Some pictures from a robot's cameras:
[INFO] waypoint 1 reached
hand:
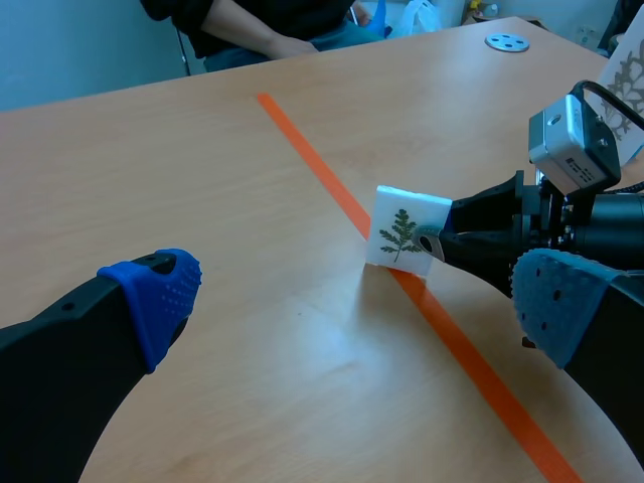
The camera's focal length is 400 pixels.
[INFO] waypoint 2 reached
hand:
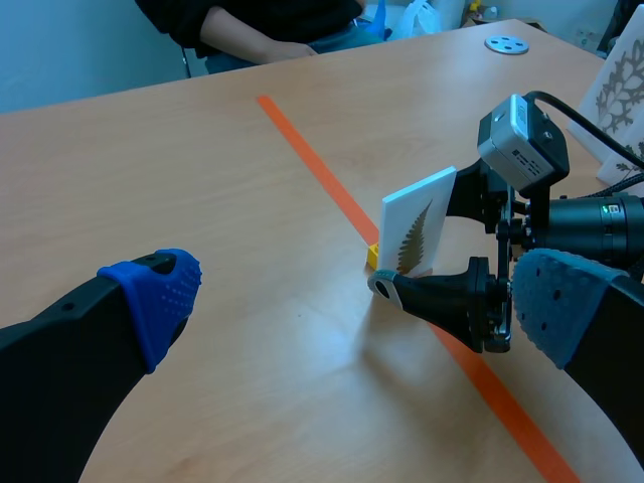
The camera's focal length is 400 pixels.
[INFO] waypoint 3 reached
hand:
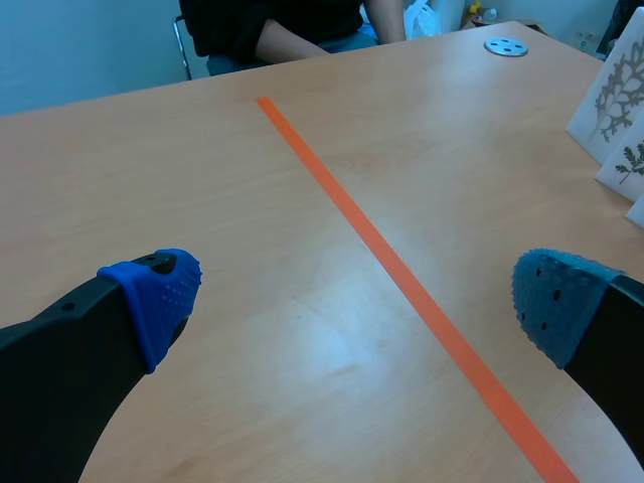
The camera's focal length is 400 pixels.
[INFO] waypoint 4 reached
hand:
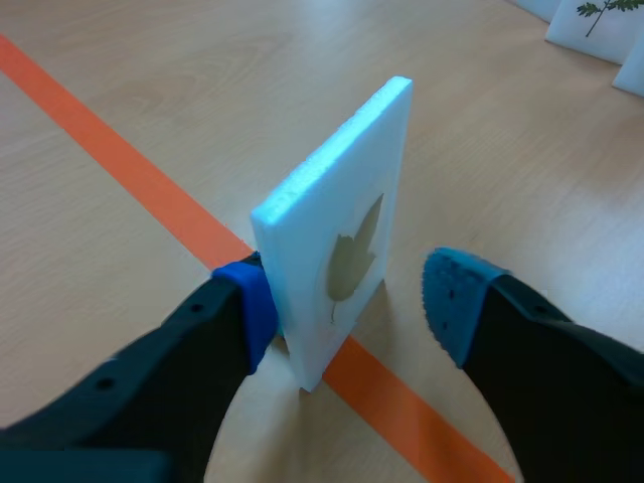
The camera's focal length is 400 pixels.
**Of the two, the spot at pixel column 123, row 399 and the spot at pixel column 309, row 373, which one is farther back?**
the spot at pixel column 309, row 373

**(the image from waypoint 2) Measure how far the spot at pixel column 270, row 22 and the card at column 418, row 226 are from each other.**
28.3 inches

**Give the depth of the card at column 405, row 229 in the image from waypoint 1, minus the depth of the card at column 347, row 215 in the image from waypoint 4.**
7.7 inches

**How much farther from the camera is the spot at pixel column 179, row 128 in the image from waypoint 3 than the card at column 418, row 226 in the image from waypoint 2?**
7.5 inches

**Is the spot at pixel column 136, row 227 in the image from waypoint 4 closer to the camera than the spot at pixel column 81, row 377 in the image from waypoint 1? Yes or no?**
no

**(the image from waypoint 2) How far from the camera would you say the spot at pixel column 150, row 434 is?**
10.2 inches

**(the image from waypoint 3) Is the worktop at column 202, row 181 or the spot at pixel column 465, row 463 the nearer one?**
the spot at pixel column 465, row 463

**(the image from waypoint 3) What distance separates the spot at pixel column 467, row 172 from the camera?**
17.4 inches

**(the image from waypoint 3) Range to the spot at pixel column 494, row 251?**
14.5 inches

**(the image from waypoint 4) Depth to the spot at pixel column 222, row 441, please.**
5.2 inches

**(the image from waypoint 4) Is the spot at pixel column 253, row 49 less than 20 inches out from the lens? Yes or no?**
yes

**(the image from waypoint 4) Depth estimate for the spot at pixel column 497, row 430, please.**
5.2 inches

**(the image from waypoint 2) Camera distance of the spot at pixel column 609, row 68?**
17.9 inches

